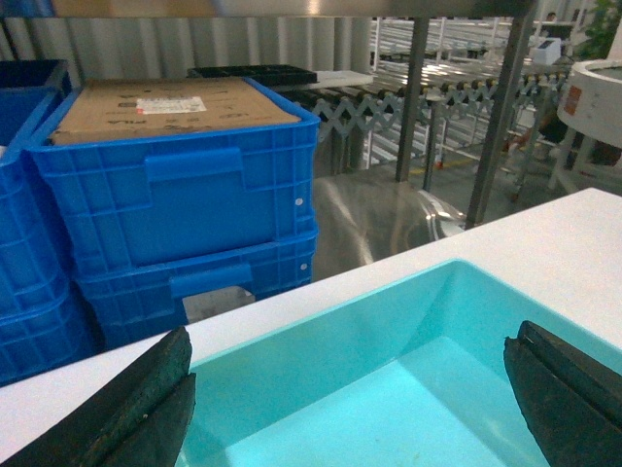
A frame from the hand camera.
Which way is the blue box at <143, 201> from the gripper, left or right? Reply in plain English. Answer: Left, I think.
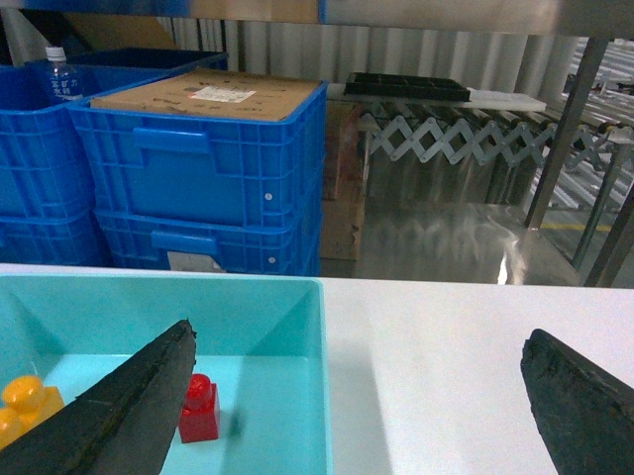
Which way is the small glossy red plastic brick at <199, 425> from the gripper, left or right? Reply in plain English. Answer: Left, I think.
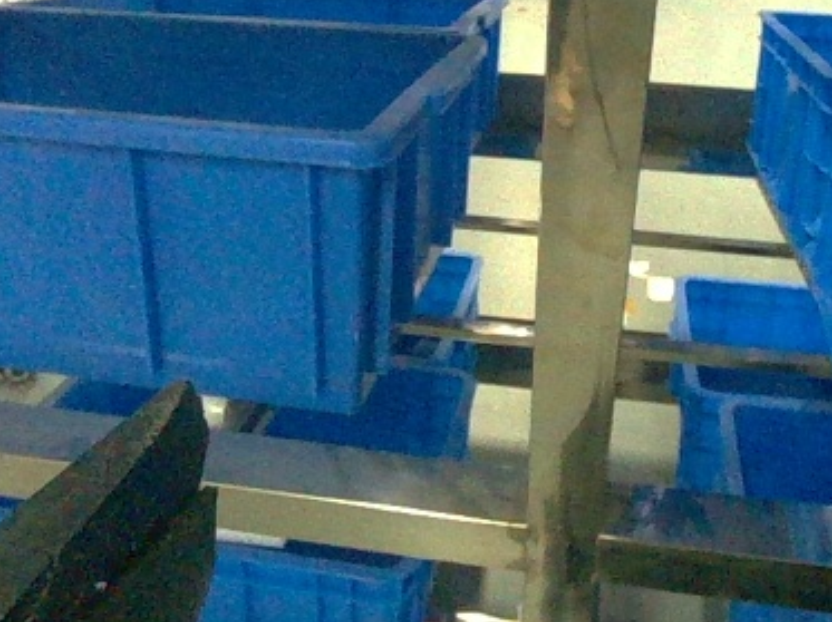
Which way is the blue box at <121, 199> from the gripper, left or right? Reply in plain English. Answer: Left, I think.
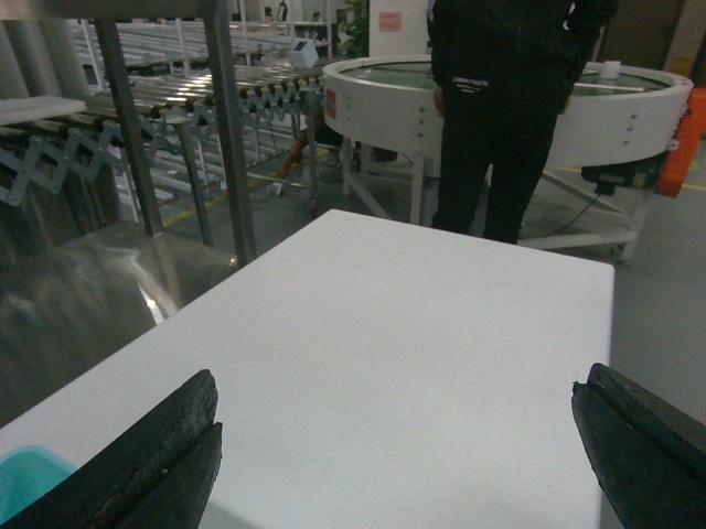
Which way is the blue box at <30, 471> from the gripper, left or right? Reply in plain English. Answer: Left, I think.
